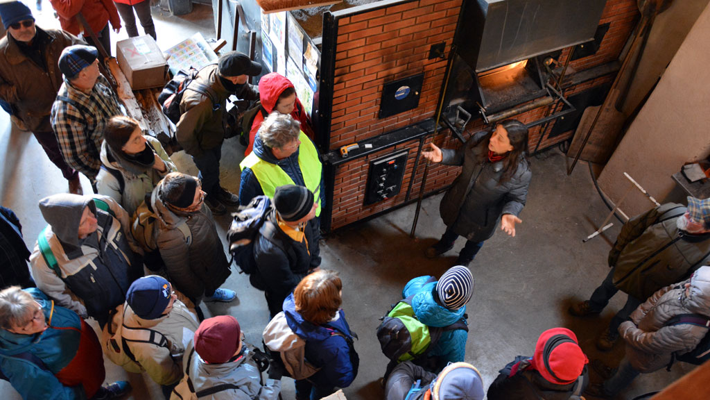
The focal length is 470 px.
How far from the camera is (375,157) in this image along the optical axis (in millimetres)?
4605

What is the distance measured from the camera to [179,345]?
10.1 ft

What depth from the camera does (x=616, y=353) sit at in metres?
4.40

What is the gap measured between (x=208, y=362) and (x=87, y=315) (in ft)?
4.52

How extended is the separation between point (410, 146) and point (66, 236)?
3.09 m

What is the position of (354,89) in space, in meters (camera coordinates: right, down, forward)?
(0.00, -0.94, 3.96)

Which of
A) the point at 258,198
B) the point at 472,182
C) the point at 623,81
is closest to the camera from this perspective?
the point at 258,198

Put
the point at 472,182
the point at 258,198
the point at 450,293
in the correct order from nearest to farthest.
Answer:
1. the point at 450,293
2. the point at 258,198
3. the point at 472,182

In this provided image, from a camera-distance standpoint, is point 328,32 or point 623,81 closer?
point 328,32

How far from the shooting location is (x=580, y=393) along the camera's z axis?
298 cm

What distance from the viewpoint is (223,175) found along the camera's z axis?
18.1 feet

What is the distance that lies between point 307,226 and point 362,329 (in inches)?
54.7

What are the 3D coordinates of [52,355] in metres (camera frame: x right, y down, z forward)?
(-1.89, 0.97, 2.91)

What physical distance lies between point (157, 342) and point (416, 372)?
167cm

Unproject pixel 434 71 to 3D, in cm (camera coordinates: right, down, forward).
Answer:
(72, -117, 424)

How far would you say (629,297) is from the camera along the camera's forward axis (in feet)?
13.4

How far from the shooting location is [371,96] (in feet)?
13.5

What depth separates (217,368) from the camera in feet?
8.80

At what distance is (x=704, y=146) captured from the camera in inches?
184

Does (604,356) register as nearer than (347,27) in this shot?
No

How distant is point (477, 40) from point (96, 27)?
4442 mm

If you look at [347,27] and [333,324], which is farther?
[347,27]

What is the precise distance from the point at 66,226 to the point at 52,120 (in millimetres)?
1461
